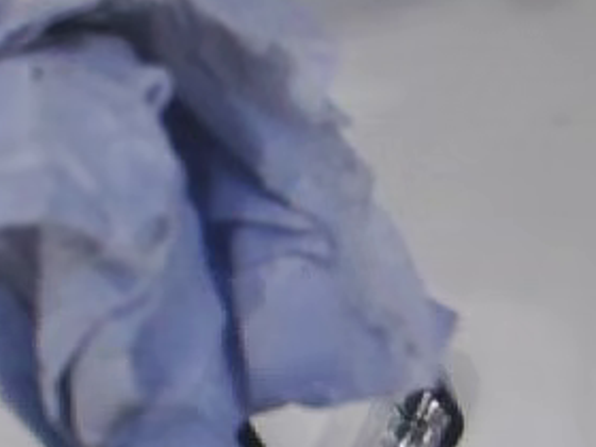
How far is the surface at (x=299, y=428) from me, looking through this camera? 7.3 inches
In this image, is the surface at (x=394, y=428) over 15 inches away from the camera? no
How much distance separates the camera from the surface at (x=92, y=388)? 3.3 inches
